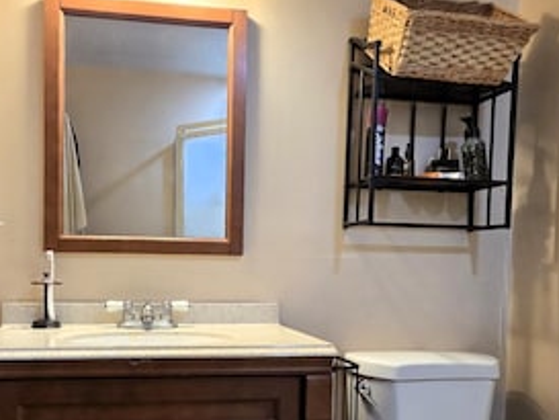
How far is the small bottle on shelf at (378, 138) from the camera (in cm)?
173.7
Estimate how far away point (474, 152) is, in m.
1.765
